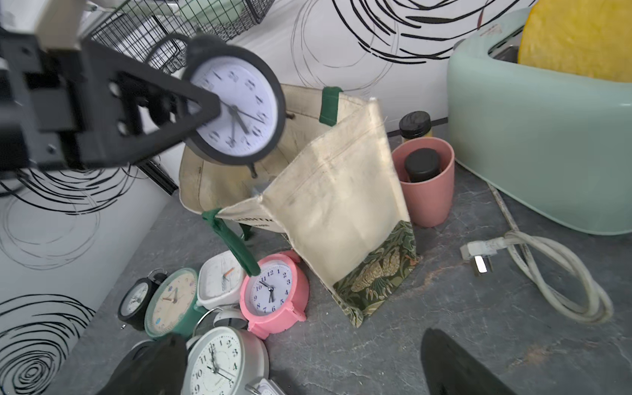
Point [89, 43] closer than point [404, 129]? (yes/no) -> Yes.
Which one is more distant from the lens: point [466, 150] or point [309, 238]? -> point [466, 150]
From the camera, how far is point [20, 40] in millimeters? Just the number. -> 118
